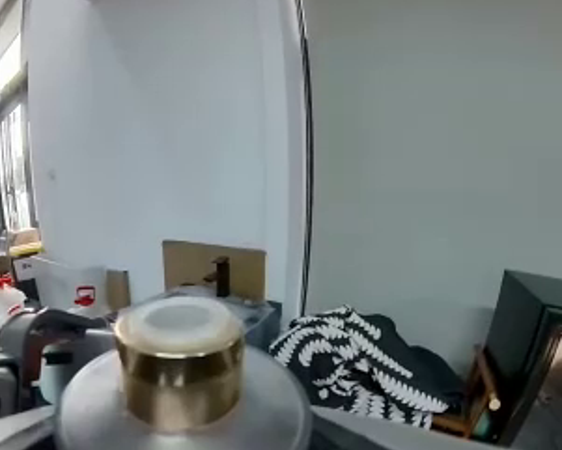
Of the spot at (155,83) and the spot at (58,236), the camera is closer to the spot at (155,83).
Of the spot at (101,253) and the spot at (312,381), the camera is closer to the spot at (312,381).
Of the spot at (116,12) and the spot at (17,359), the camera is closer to the spot at (17,359).
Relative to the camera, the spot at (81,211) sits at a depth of 1.77 m.
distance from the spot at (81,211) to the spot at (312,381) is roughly 1.95 m
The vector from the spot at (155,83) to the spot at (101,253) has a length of 1.19 m.
